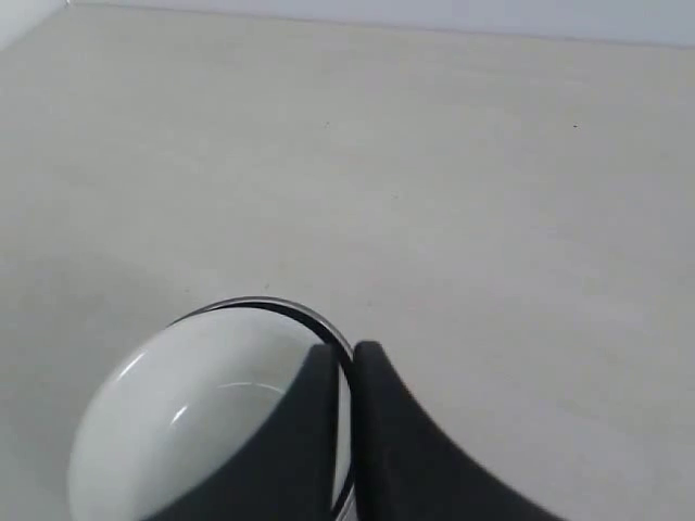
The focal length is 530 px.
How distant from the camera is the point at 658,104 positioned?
1.399 feet

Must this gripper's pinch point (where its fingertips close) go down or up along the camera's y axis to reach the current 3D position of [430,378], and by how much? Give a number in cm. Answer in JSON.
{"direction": "down", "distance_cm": 5.2}

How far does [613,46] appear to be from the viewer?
0.489m

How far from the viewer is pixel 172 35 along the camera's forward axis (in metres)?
0.716

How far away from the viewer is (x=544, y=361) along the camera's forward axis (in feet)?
1.025

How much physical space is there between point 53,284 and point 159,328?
12.2 centimetres

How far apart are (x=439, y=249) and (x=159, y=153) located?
31.3cm

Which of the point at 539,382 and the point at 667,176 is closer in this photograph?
the point at 539,382

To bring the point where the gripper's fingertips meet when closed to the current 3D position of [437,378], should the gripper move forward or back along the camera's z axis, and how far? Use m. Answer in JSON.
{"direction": "forward", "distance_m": 0.200}

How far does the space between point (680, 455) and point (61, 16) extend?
965 mm

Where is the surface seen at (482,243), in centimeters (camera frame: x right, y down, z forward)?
(9.6, 0.4, 37.7)

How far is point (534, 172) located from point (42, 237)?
432 millimetres

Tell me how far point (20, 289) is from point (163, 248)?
0.126 meters

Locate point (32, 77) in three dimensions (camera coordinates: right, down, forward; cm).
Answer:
(-42.2, -21.7, 72.7)

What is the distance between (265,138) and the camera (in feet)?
1.698

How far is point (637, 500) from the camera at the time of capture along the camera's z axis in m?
0.258

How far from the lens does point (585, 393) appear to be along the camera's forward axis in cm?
29.6

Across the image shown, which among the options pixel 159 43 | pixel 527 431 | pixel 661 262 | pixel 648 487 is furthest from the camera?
pixel 159 43

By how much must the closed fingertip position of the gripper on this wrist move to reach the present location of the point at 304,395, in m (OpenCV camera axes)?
(-0.006, -0.005, -0.029)

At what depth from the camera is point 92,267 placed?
17.77 inches

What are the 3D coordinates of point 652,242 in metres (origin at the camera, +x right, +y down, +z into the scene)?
(0.196, 0.003, 0.347)

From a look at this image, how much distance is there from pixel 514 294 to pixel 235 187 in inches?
10.24

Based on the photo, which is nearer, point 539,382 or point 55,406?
point 539,382

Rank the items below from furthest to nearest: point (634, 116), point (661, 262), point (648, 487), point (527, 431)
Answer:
point (634, 116) > point (661, 262) > point (527, 431) > point (648, 487)

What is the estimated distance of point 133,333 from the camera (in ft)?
1.297

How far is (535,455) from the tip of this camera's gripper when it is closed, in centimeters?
20.6
